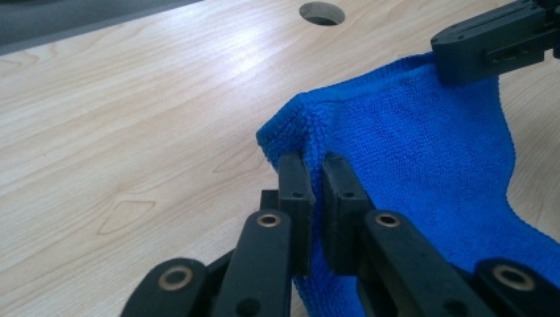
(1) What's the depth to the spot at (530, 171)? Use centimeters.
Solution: roughly 19.9 cm
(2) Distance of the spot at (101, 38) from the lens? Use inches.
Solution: roughly 9.7 in
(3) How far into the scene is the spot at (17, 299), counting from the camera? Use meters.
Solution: roughly 0.130 m
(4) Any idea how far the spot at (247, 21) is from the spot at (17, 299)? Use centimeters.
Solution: roughly 26.4 cm
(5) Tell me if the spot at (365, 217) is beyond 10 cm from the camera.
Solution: nope
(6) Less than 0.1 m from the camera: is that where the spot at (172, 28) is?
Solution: nope
